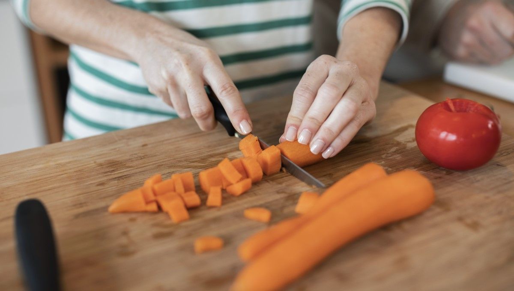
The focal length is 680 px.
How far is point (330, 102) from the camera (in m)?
0.630
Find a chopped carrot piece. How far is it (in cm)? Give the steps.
Pixel: (299, 152)
Edges: (277, 145), (321, 160)
Span in pixels = √((321 − 277)² + (160 − 145)²) = 46 px
Real span ≈ 4.4 cm
Depth = focal length × real span / span in pixels = 680 × 4.4 / 46 = 65.0 cm
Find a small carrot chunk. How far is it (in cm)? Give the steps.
Pixel: (129, 203)
Edges: (108, 209), (144, 198)
Span in pixels = √((144 − 108)² + (209 − 198)²) = 38 px
Real span ≈ 3.2 cm
Depth = focal length × real span / span in pixels = 680 × 3.2 / 38 = 57.3 cm
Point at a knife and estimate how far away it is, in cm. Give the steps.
Pixel: (264, 145)
Edges: (205, 90), (324, 187)
Span in pixels = √((324 − 205)² + (187 − 90)²) = 154 px
Real span ≈ 14.6 cm
Depth = focal length × real span / span in pixels = 680 × 14.6 / 154 = 64.5 cm
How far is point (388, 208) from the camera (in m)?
0.548
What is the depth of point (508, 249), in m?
0.532
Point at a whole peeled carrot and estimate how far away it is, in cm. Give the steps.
Pixel: (313, 212)
Edges: (239, 256), (381, 167)
Span in pixels = √((381 − 239)² + (256 − 167)²) = 168 px
Real span ≈ 13.8 cm
Depth = focal length × real span / span in pixels = 680 × 13.8 / 168 = 55.9 cm
